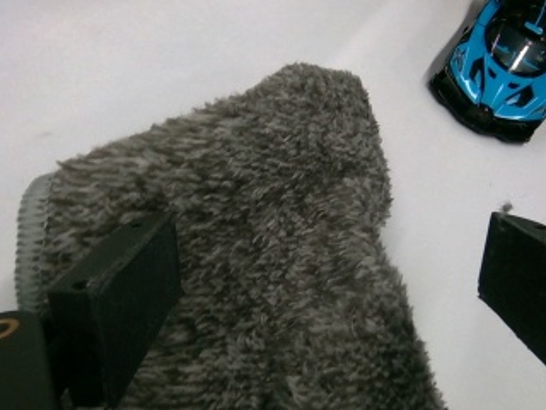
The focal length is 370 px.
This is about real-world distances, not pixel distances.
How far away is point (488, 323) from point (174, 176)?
14.4 cm

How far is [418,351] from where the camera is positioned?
9.7cm

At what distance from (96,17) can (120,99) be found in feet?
0.198

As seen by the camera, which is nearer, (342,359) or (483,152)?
(342,359)

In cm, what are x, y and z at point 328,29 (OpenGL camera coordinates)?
(3.5, 11.1, -23.3)

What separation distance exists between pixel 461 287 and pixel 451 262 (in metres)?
0.012

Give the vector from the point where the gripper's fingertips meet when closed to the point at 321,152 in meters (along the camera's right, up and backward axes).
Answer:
(0.000, 0.025, -0.015)

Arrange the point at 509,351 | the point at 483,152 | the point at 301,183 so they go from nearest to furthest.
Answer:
1. the point at 301,183
2. the point at 509,351
3. the point at 483,152

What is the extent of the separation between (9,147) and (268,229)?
0.402 ft

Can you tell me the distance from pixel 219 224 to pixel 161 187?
19 mm

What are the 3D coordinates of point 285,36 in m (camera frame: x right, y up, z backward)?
(0.008, 0.102, -0.224)

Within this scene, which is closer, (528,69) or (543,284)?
(543,284)

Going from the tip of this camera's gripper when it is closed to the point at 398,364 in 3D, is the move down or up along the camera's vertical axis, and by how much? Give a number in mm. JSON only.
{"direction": "down", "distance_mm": 33}

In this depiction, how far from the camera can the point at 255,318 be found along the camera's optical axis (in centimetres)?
11.3

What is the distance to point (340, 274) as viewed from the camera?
111 millimetres

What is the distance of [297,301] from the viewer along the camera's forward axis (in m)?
0.115

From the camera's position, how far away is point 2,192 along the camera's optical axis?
15.4cm

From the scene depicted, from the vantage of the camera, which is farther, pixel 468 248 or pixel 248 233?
pixel 468 248

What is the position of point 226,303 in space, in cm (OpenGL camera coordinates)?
(-1.3, -2.9, -10.9)

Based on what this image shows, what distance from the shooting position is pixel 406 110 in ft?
0.683

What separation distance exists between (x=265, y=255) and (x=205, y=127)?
4.3 centimetres

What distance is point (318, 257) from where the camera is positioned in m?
0.122

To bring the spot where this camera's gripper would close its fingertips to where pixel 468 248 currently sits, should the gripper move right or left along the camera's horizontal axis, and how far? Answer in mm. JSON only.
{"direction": "right", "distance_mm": 76}

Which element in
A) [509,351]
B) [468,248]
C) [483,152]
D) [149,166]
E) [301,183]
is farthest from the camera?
[483,152]

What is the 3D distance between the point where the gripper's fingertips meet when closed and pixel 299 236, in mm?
18

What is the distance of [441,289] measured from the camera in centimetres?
15.9

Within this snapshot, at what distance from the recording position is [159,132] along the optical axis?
106 mm
